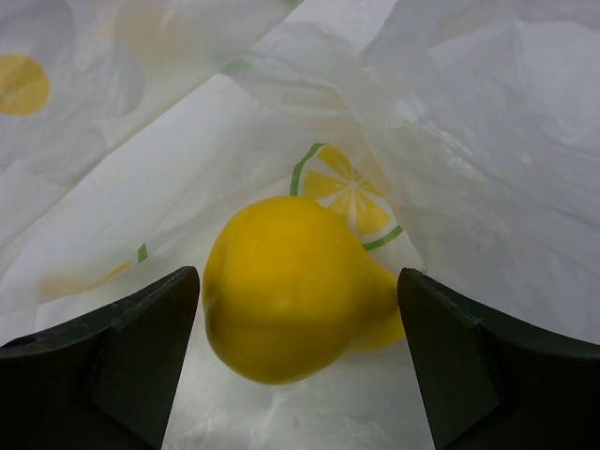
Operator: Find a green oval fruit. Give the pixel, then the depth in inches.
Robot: not found
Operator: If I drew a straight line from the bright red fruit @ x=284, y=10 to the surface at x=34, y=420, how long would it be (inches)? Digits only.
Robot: no bright red fruit in view
